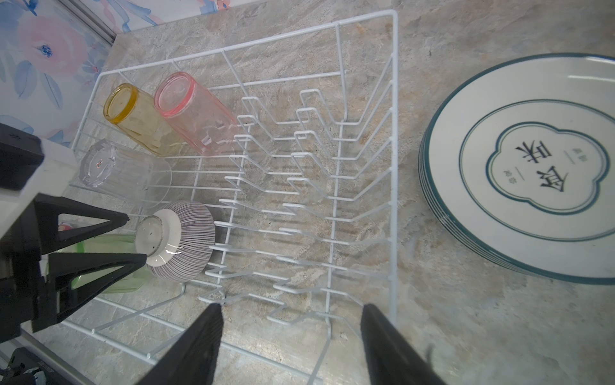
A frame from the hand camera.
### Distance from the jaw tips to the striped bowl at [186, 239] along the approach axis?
approx. 6.4 in

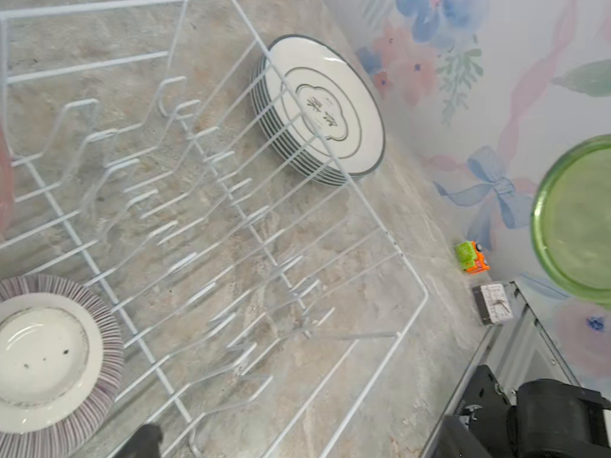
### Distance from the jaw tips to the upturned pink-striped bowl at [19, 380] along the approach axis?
approx. 3.6 in

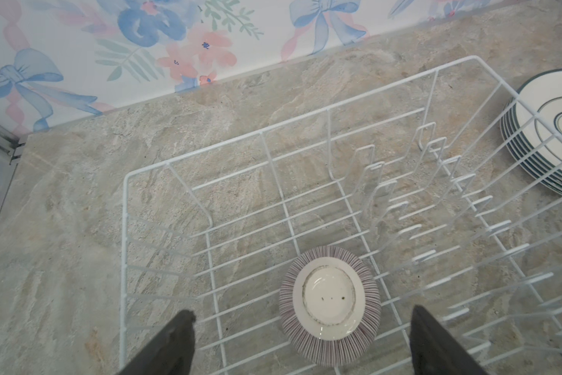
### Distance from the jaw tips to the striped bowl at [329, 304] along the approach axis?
approx. 4.0 in

